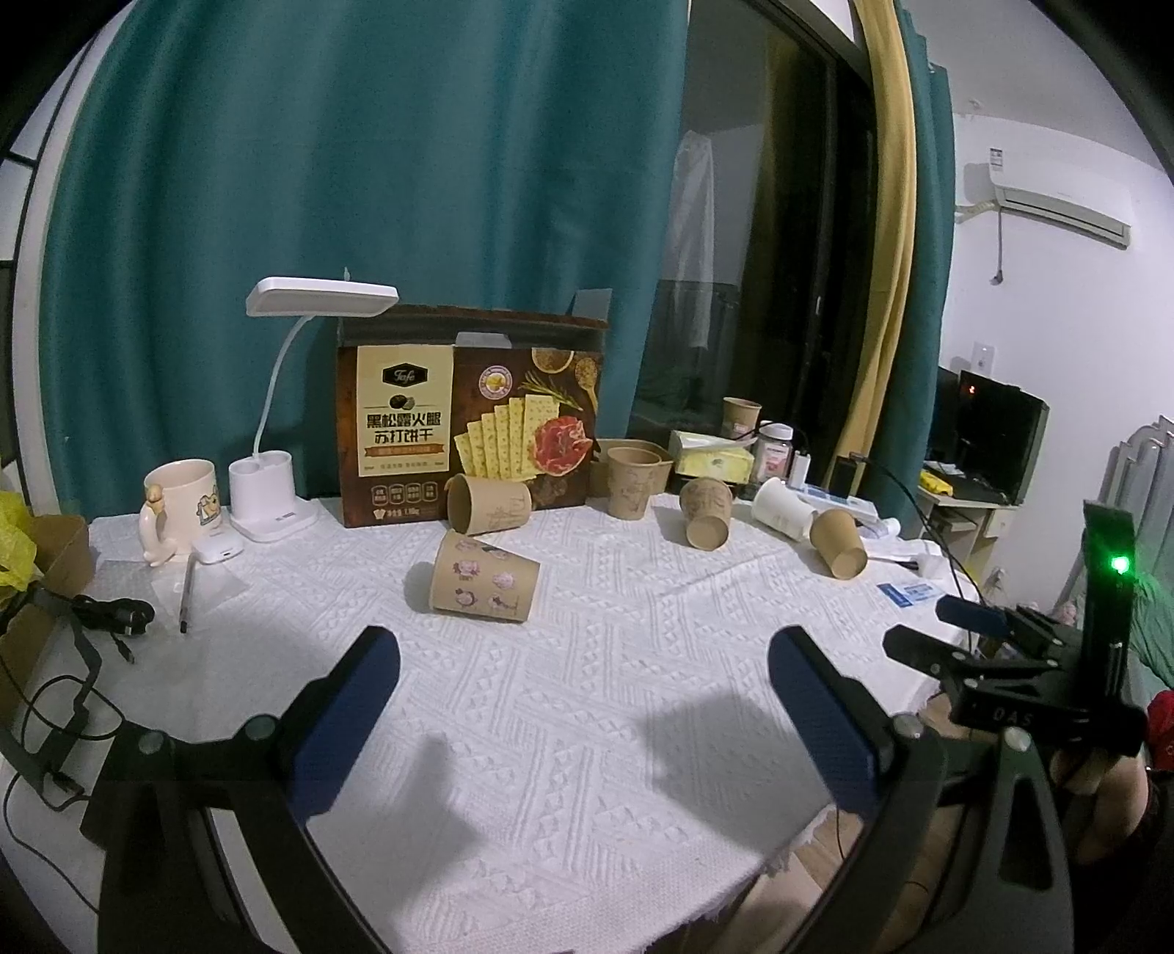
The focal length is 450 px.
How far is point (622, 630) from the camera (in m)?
0.394
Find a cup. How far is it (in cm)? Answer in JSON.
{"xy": [478, 577], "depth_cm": 35.3}
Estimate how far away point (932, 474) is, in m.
1.175
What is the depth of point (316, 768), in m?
0.064
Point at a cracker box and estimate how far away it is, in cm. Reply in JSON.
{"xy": [425, 412], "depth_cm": 48.2}
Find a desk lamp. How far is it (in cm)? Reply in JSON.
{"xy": [266, 508], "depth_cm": 44.1}
